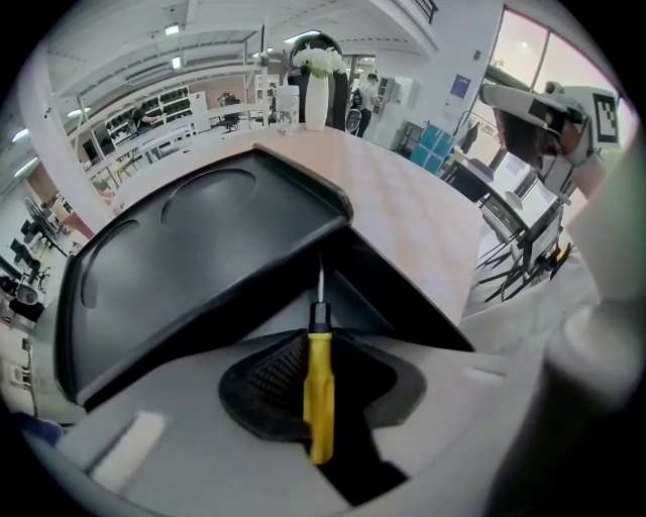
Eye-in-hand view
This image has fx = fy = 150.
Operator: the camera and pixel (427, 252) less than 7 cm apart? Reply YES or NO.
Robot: NO.
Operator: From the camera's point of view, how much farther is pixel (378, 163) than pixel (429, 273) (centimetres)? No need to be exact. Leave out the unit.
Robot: 16
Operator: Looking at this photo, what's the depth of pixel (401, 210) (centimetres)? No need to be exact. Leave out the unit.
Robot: 22
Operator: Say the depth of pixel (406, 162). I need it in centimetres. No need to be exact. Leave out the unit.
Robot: 36
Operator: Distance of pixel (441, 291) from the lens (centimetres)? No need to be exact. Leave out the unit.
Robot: 15
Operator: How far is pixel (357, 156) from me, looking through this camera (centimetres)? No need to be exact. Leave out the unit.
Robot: 33
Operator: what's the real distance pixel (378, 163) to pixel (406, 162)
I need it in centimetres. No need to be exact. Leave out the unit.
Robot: 12
